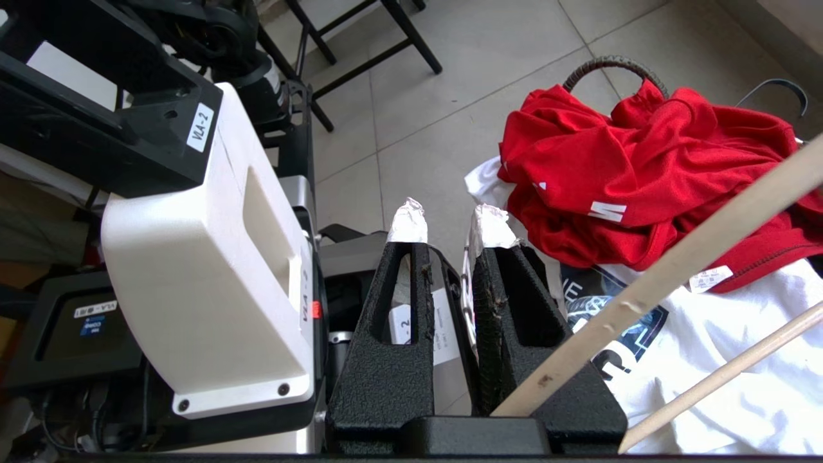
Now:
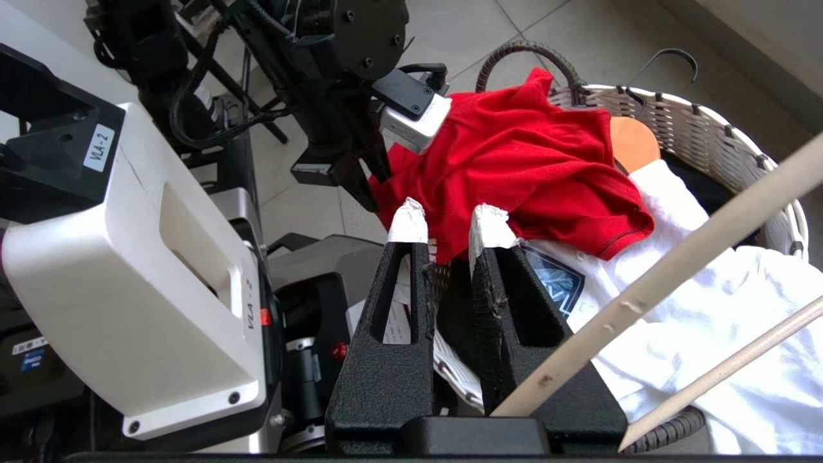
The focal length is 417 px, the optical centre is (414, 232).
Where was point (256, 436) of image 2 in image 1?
[304, 432]
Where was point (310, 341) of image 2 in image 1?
[345, 335]
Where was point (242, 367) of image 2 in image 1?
[296, 359]
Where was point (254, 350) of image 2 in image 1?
[306, 343]
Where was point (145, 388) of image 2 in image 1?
[202, 370]
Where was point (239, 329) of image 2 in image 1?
[296, 321]
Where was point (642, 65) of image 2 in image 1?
[718, 90]
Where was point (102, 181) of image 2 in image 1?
[202, 162]
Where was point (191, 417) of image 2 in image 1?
[240, 403]
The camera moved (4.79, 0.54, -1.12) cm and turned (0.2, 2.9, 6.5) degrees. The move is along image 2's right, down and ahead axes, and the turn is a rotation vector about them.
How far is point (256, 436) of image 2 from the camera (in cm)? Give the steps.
Match in image 1: (304, 432)
Lens distortion: small
Without the rotation = (304, 432) rotated by (-0.2, -2.9, -6.5) degrees = (305, 449)
Disparity in x = 305 − 256 = 49 px
Pixels from centre = 305 − 414 = -109 px
Depth = (focal length × move right − pixels from centre × move ahead) ÷ disparity = (417 × 4.79 − (-109) × (-1.12)) ÷ 49 = (1997.43 − 122.08) ÷ 49 = 1875.35 ÷ 49 = 38.3 cm
